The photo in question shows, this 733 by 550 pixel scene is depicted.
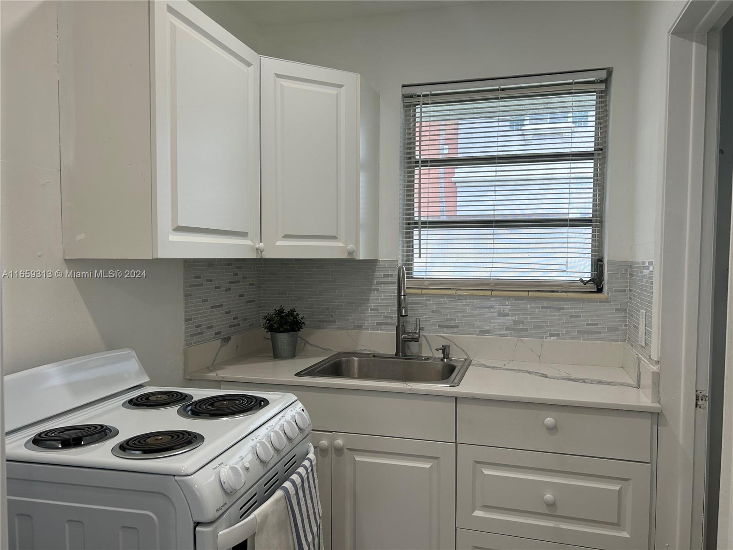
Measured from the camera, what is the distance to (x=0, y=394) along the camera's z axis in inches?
27.2

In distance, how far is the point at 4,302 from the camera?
54.9 inches

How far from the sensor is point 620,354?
7.51ft

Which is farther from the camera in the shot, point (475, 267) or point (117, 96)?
point (475, 267)

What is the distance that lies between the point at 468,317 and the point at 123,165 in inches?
63.5

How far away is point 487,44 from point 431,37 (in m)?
0.26

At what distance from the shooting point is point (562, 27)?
2.34 m

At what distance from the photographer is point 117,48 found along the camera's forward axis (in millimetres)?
1507

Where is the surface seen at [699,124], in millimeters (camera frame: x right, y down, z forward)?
(1059, -479, 1671)

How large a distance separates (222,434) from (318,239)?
1.08 m

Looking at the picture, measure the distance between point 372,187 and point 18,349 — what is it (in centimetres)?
156

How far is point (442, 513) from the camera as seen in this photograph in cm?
192

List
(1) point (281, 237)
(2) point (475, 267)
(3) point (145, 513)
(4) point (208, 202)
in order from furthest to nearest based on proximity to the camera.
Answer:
(2) point (475, 267)
(1) point (281, 237)
(4) point (208, 202)
(3) point (145, 513)

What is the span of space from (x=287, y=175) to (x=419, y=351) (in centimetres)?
104

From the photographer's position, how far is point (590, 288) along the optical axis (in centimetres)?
238

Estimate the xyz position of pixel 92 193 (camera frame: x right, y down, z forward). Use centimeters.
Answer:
(-81, -24, 154)

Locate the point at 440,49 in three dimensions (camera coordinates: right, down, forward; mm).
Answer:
(349, -1069, 2492)

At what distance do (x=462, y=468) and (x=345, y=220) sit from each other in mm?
1097

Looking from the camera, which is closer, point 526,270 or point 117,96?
point 117,96

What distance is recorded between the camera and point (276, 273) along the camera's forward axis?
2.76 m

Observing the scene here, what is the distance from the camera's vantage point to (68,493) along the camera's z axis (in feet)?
3.77

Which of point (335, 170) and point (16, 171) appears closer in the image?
point (16, 171)

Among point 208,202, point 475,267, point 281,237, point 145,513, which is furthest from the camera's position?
point 475,267
